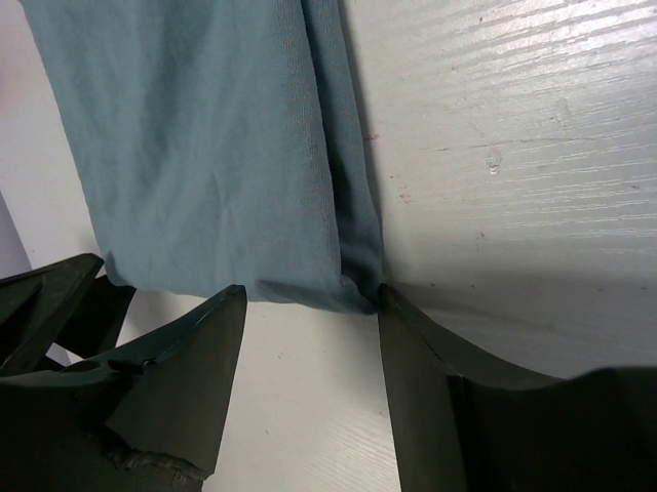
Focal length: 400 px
Q1. The spot at x=400, y=458 and the spot at x=288, y=180: how much farther off is the second one, in cm?
A1. about 3.0 cm

Q2. Is it the spot at x=481, y=377 or the spot at x=626, y=306 that's farther from the camera?
A2. the spot at x=626, y=306

Q3. The spot at x=253, y=95 or the spot at x=512, y=65: which one is nearer the camera?
A3. the spot at x=512, y=65

Q4. Say the depth of the spot at x=594, y=97. (in cm)
A4. about 8.8 cm

